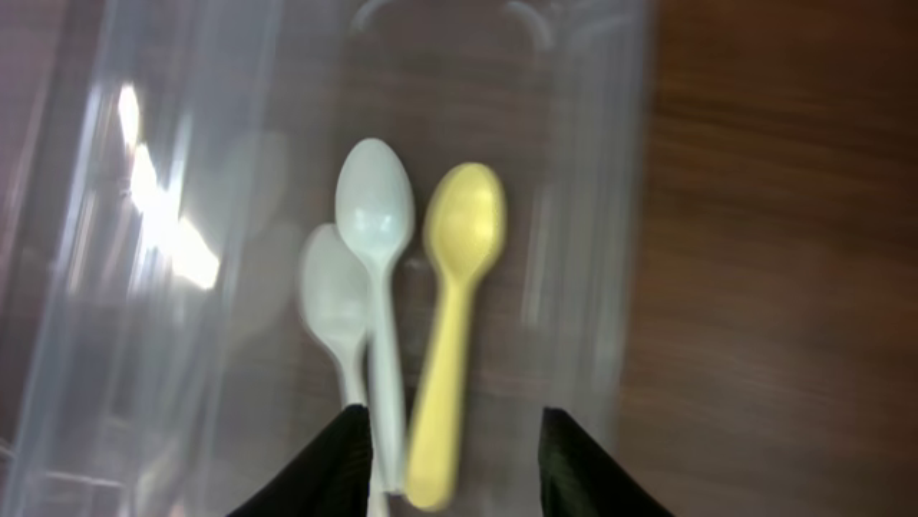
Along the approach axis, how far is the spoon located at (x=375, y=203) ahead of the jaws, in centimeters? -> 14.2 centimeters
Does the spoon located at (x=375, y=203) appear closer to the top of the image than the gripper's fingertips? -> yes
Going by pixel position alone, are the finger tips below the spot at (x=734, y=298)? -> yes
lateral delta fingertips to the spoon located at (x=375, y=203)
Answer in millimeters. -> 39 millimeters to the left
